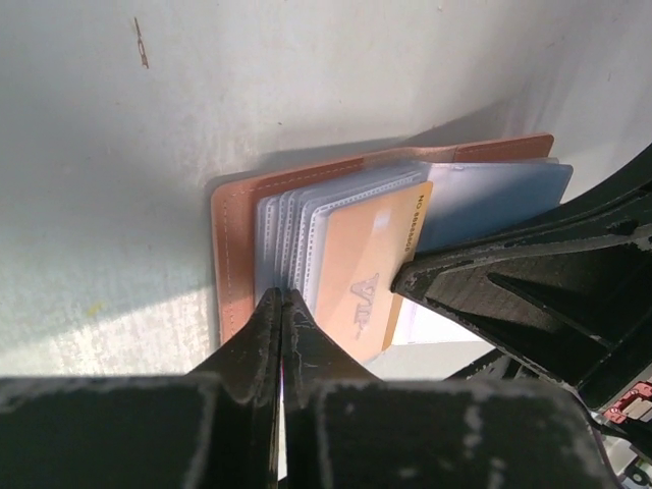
Query: How far from the surface at (485,84) is the surface at (480,158)?
Result: 3.0 cm
Query: Quick check: how far is the surface at (166,129) from the surface at (625,310)?
Result: 17.3 cm
Query: Which has the lower depth value, the surface at (91,185) or the surface at (485,84)?
Result: The surface at (91,185)
Query: Determine whether the surface at (166,129) is positioned farther from the camera than the surface at (394,184).
Result: No
Query: which one closer to camera, the surface at (625,310) or the surface at (126,66)?
Result: The surface at (126,66)
Query: What's the length of the vector from the surface at (126,66) to the surface at (394,184)?
Result: 9.5 cm
Query: Need depth of the surface at (480,158) from the camera.
Result: 19.4 cm
